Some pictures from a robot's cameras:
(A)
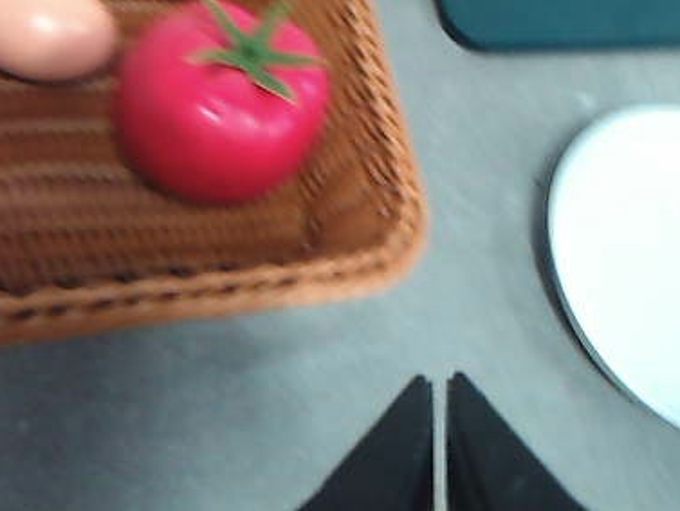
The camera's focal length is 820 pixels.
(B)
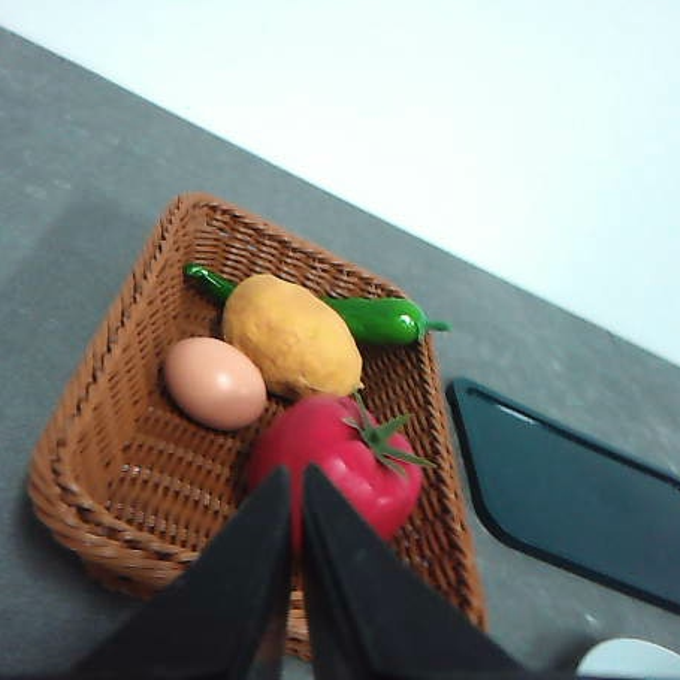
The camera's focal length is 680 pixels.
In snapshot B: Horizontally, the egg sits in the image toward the left.
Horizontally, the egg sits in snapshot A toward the left.
